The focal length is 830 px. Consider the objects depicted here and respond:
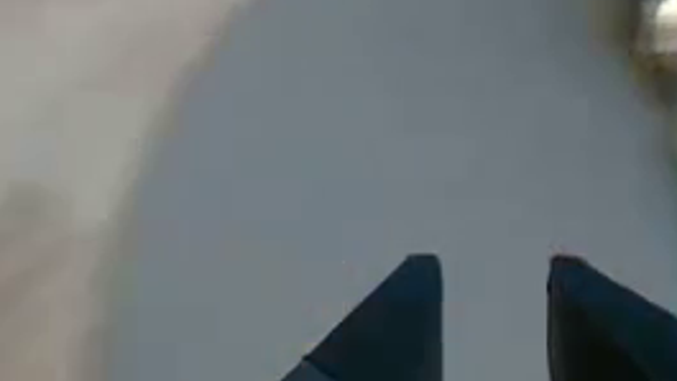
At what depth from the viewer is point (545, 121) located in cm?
34.7

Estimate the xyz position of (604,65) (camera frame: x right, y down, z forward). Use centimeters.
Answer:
(12.3, -5.8, 37.2)

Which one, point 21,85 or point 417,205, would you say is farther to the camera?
point 417,205

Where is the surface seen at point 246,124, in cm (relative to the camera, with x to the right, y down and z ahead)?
(-2.9, -2.2, 27.7)

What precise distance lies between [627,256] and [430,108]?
0.122m

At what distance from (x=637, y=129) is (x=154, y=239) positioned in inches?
9.21

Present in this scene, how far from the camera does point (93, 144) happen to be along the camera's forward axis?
0.251 metres

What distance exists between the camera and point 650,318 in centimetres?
8.4

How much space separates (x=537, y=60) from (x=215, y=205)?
0.161 m

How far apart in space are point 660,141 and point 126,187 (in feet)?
0.838

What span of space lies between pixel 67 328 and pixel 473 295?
14.7cm

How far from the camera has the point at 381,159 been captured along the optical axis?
0.989 feet

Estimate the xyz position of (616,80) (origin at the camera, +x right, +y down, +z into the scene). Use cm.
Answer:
(13.1, -5.1, 37.5)

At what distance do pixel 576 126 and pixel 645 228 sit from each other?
61mm

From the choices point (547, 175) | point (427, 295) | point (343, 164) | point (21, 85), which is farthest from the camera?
point (547, 175)

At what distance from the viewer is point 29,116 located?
24.3 cm

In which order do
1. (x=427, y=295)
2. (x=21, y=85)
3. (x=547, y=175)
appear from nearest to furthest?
(x=427, y=295), (x=21, y=85), (x=547, y=175)

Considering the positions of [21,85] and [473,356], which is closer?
[21,85]

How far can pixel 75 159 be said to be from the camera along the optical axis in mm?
248

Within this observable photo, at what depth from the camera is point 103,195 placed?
250 millimetres

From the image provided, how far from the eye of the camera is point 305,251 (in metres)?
0.282

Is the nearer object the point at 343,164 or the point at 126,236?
the point at 126,236

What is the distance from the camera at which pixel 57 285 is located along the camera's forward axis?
24.1 centimetres
